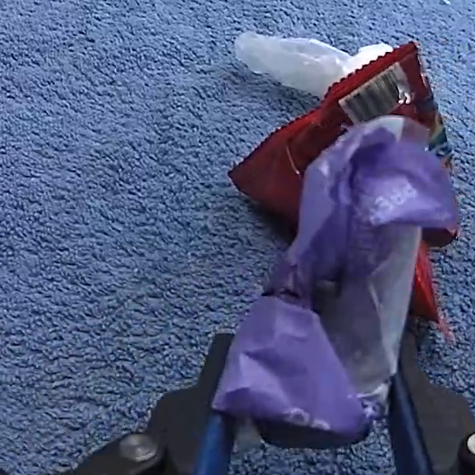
- Let me check the distance from the purple plastic bag at (304, 365) to the red snack wrapper at (394, 83).
- ~10.4 centimeters.
- How wide is the purple plastic bag at (304, 365) where the fingers would close on it?
- ~2.6 centimeters.
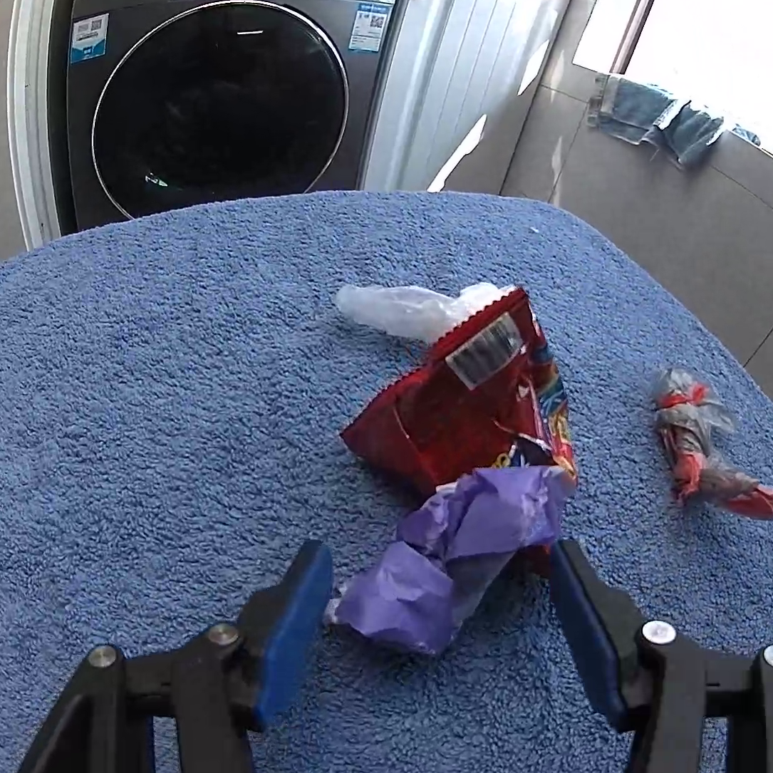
- Let me check the distance from the red snack wrapper at (484, 400) to the blue towel at (120, 455).
- ~13.9 centimeters.
- How wide is the purple wrapper at (429, 580) where the fingers would close on it?
- ~2.9 centimeters.
